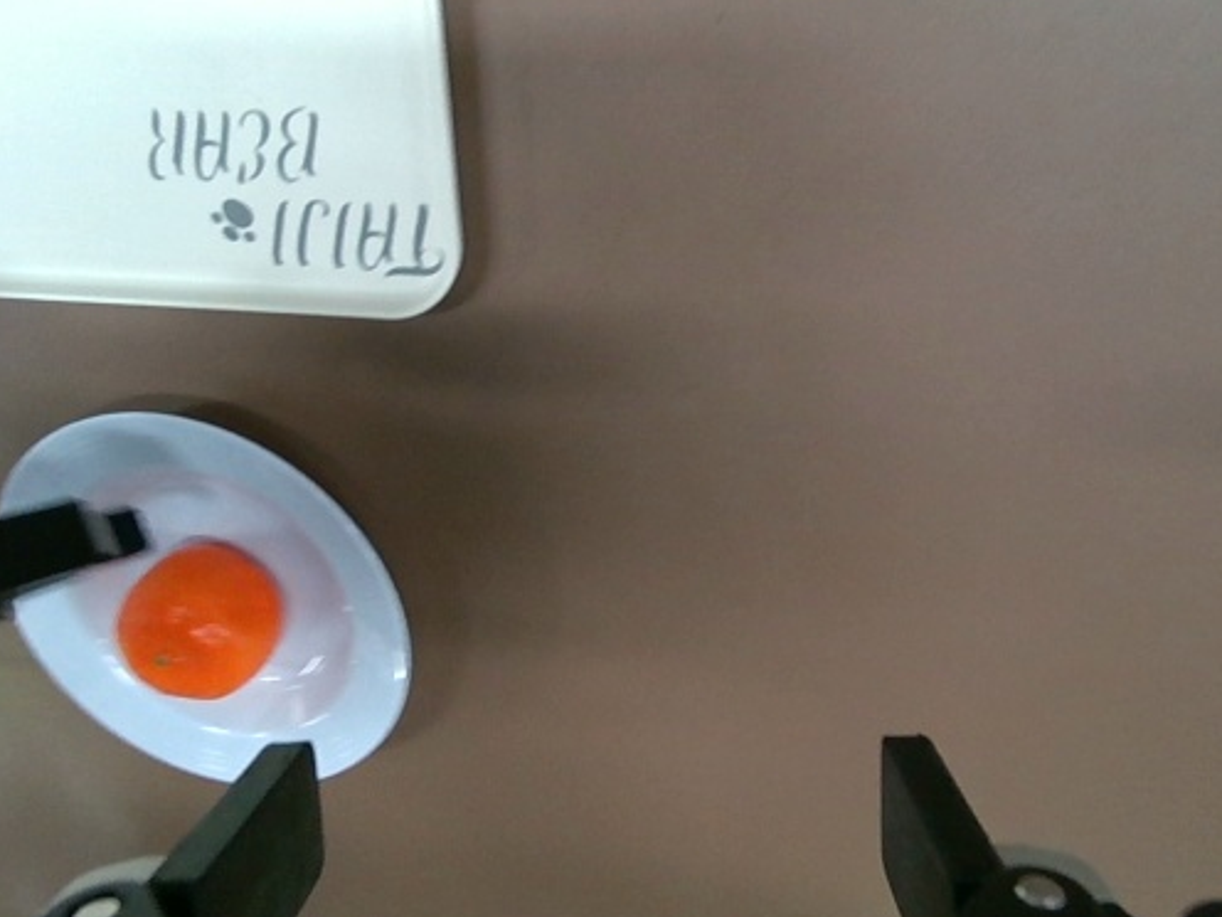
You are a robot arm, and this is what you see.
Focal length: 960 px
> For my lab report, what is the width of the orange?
7.5 cm
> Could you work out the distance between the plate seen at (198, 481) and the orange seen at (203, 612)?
6.2 cm
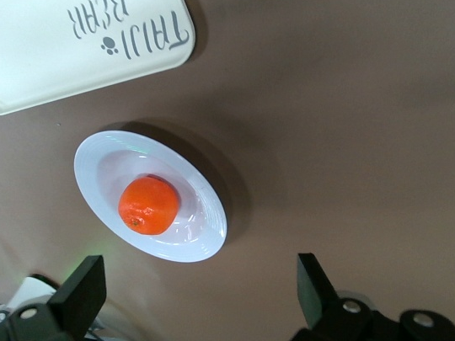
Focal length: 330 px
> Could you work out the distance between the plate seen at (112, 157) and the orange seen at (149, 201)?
7.5 cm
